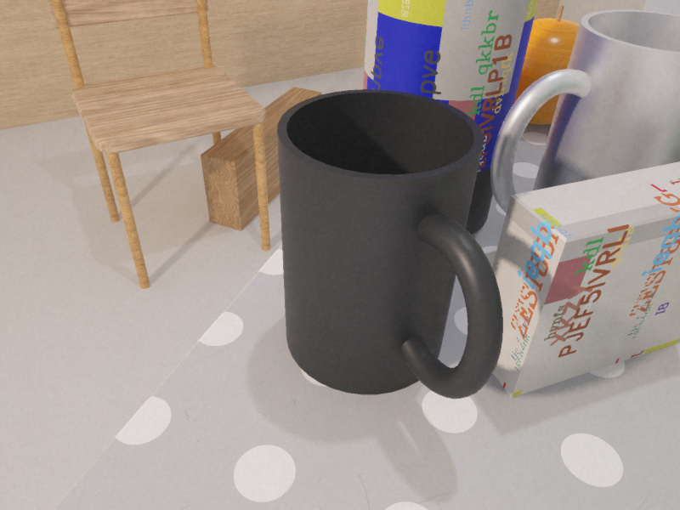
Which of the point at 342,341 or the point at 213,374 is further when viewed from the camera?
the point at 213,374

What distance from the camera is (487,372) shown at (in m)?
0.160

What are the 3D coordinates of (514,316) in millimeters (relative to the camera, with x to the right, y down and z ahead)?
(63, 22, 199)

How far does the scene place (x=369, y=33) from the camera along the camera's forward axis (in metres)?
0.255

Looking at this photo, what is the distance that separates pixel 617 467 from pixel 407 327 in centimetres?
8.7

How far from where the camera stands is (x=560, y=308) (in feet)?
0.614

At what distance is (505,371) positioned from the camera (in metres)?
0.212

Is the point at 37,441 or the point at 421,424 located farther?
the point at 37,441

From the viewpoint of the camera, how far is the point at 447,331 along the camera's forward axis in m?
0.240

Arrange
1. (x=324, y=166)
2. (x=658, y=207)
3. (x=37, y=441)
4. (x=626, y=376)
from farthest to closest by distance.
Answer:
(x=37, y=441), (x=626, y=376), (x=658, y=207), (x=324, y=166)

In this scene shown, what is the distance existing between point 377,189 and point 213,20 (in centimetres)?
268.4

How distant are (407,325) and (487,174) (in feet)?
0.388

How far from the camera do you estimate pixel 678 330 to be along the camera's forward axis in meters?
0.230

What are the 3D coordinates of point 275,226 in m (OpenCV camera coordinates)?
(-0.215, -0.095, 1.845)

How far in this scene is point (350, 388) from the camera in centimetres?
21.1

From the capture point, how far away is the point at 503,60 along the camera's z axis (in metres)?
0.238

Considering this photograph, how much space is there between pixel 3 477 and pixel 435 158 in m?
1.260

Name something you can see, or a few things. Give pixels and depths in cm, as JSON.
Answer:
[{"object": "mug", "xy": [379, 240], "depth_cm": 16.7}]
